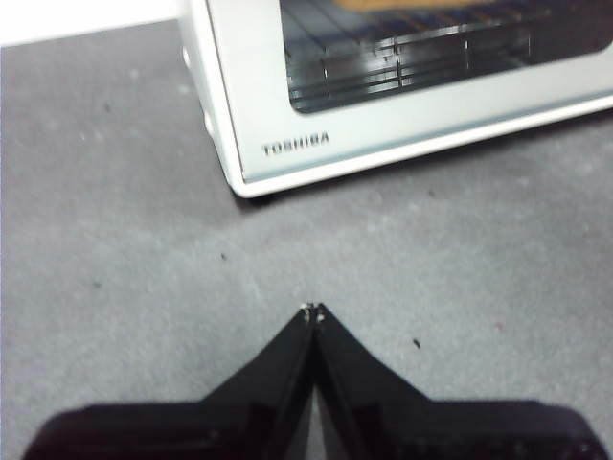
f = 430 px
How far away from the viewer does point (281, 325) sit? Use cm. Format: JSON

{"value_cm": 22.5}

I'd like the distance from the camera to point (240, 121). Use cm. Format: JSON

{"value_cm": 23.6}

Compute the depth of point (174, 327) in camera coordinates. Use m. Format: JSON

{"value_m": 0.229}

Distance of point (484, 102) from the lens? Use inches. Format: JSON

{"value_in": 11.1}

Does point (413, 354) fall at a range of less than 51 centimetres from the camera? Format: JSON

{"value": true}

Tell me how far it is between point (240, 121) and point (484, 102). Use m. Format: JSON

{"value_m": 0.158}

